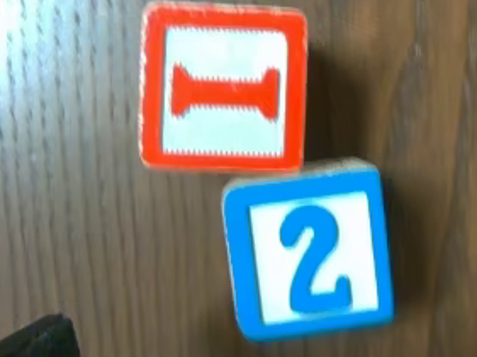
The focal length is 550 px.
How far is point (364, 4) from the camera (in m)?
0.13
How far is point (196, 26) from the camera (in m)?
0.10
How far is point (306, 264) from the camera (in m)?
0.10
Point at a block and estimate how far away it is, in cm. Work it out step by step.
Location: (304, 218)
Opposite edges: (298, 173), (318, 332)
Size in the image = sqrt((318 - 298)**2 + (332 - 173)**2) = 160 px
Physical size ~ 3.0 cm
Depth = focal length * physical size / size in the image = 550 * 3.0 / 160 = 10.3 cm
